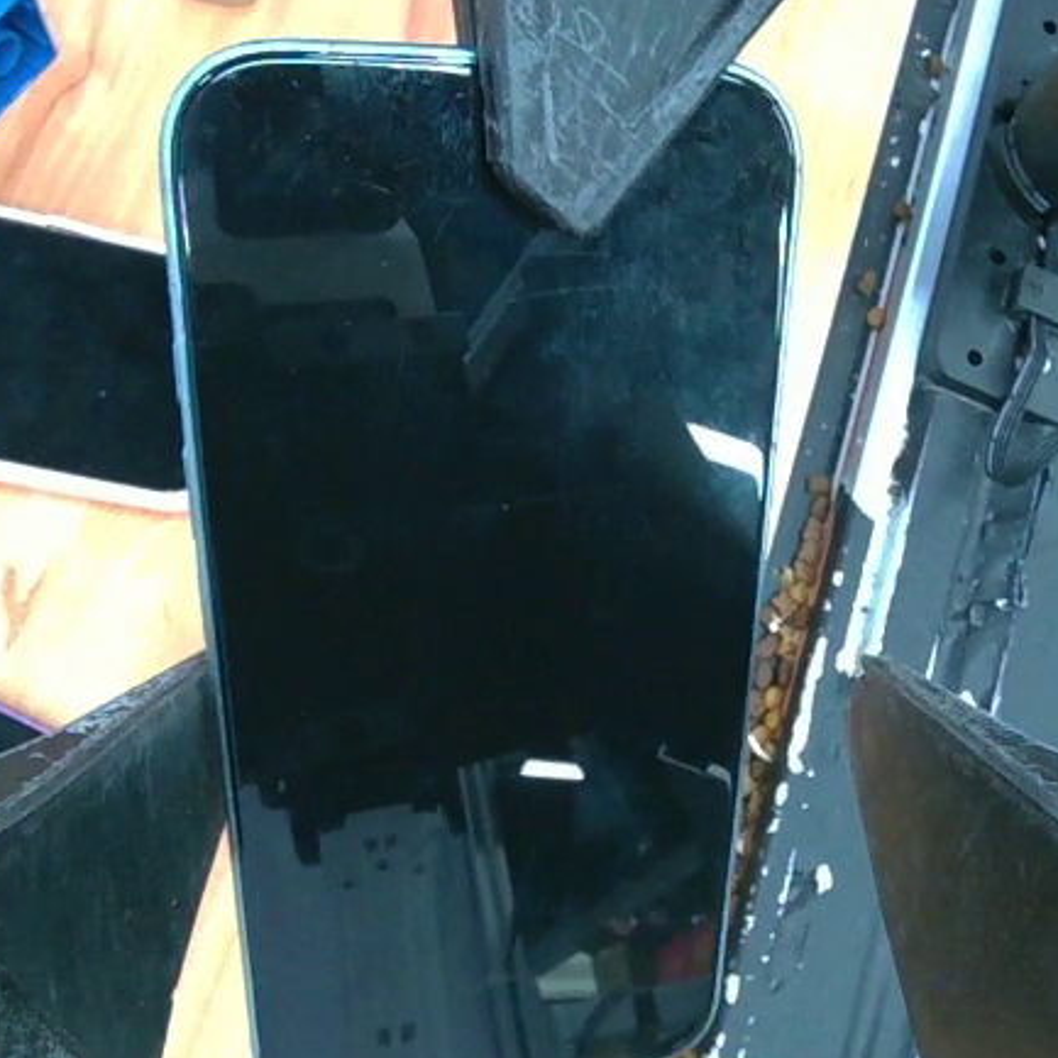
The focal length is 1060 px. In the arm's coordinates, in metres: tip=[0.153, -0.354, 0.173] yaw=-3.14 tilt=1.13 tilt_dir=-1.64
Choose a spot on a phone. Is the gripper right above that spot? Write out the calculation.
Phone: pixel (480, 387)
Going straight down, the gripper lands at: (544, 673)
Gap right in the image: about -0.014 m
Gap up in the image: about 0.027 m
Image right, in the arm's axes = (cos(yaw), sin(yaw)) = (cos(-3.14), sin(-3.14)) = (-1.000, -0.002)
Image up, in the arm's axes = (-sin(yaw), cos(yaw)) = (0.002, -1.000)
Move = gap right * image right + gap up * image up = -0.014 * (-1.000, -0.002) + 0.027 * (0.002, -1.000) = (0.014, -0.027) m
Goal = tip + move = (0.153, -0.354) + (0.014, -0.027) = (0.167, -0.381) m
Distance to move = sqrt(0.014^2 + (-0.027)^2) = 0.030 m
Lined up (within 0.02 m)? 0.030 >= 0.02, so no
